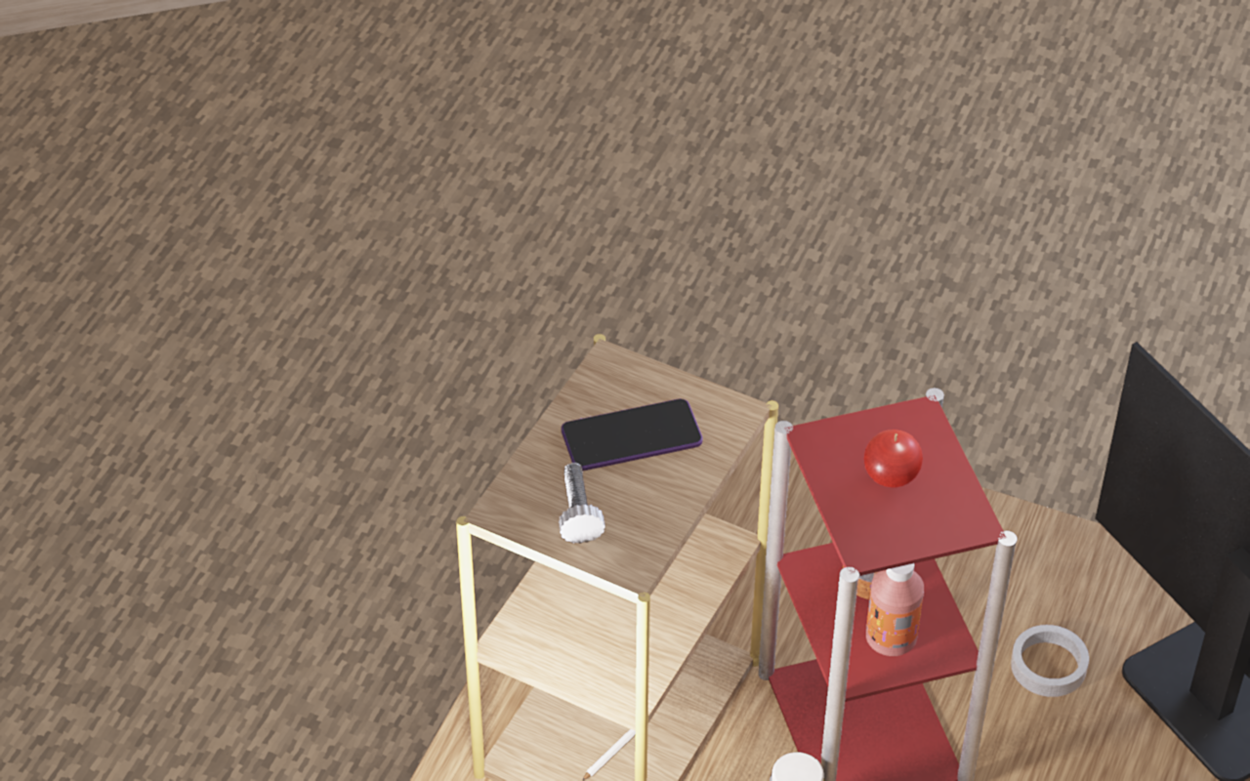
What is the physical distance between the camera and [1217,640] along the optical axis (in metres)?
3.209

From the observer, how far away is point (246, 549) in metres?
4.535

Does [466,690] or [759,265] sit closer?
[466,690]

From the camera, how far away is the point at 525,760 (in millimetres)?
3233

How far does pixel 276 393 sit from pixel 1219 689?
2.087 m

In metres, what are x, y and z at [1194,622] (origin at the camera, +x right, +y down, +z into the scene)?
(0.736, 0.299, 3.388)

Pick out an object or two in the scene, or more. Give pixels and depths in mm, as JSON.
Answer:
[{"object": "bolt", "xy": [579, 513], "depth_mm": 2825}]

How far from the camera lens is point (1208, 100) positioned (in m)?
5.342

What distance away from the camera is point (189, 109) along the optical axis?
17.420 feet

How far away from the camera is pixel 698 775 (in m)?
3.237

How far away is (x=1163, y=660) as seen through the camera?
10.980 ft

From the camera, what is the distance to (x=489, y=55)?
5.429 meters

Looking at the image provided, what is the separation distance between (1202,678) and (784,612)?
53.5cm

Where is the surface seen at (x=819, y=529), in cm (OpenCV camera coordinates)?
(26.0, 18.6, 350.4)

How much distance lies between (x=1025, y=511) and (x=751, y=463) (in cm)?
37.6

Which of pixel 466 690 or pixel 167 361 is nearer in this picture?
pixel 466 690

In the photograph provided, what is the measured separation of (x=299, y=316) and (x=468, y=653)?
196.9cm

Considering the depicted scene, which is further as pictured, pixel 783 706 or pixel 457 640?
pixel 457 640
